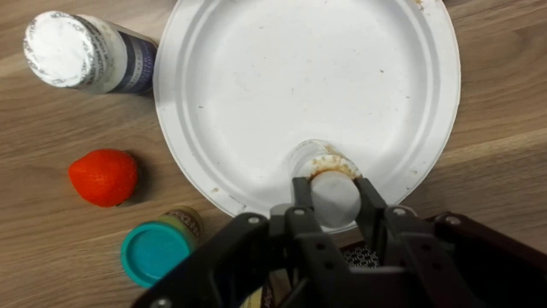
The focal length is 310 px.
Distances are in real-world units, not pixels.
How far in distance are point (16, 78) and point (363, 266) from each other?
312 mm

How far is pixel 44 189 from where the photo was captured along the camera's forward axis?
0.28 meters

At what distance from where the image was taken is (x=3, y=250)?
0.29 metres

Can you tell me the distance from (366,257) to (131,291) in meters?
0.21

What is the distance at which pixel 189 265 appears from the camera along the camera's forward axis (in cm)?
9.5

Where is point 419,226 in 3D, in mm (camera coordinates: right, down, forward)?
(54, 27, 117)

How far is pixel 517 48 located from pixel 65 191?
379 millimetres

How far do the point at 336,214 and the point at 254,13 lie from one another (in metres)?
0.16

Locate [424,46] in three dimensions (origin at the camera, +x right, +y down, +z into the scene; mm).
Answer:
(105, -77, 220)

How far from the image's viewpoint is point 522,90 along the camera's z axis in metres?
0.23

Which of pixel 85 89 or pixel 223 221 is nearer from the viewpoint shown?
pixel 85 89

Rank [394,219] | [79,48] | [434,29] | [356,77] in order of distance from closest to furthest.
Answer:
[394,219]
[79,48]
[434,29]
[356,77]

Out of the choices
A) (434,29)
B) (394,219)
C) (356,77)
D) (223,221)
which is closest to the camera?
(394,219)

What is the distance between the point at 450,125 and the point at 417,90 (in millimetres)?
34

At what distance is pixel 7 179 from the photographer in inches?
10.85

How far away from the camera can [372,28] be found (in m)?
0.23

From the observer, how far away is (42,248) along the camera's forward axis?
0.946ft

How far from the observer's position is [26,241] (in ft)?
0.94

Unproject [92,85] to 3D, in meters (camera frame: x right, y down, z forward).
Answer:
(-0.105, -0.040, 0.180)

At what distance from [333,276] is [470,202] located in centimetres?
22.3

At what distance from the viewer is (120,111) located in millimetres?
257

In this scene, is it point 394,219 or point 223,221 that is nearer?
point 394,219
